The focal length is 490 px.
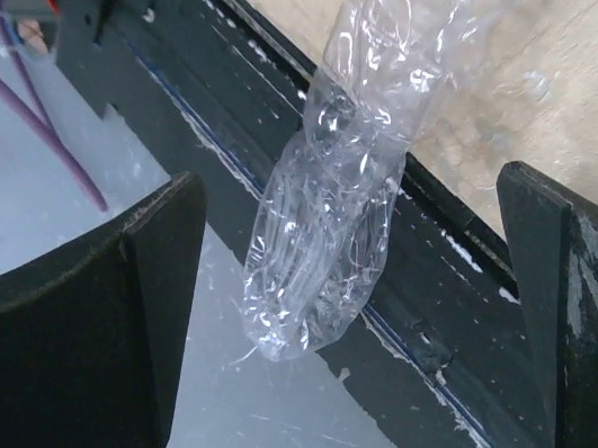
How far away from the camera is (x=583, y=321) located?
0.09m

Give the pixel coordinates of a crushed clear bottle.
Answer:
(344,195)

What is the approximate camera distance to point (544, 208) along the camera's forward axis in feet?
0.34

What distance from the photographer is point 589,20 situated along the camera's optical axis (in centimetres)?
16.0

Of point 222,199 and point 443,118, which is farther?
point 222,199

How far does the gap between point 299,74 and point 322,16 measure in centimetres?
3.0

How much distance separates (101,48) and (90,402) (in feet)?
1.02

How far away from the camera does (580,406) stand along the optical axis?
9.1cm

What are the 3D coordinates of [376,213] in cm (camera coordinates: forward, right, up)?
(20.5, 3.3, 0.5)

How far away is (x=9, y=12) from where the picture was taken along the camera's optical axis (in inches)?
12.84

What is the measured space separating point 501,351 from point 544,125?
0.302ft

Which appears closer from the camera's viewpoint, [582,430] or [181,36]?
[582,430]

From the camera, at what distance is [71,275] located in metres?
0.09

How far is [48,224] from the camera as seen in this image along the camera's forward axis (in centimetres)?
47.2

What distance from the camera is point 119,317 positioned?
10.2cm

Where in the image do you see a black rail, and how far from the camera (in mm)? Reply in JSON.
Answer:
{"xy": [444, 274], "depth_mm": 207}

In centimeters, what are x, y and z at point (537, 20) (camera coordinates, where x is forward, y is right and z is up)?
(17.2, 8.9, 7.6)

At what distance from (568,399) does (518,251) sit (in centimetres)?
3.8

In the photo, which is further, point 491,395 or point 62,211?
point 62,211
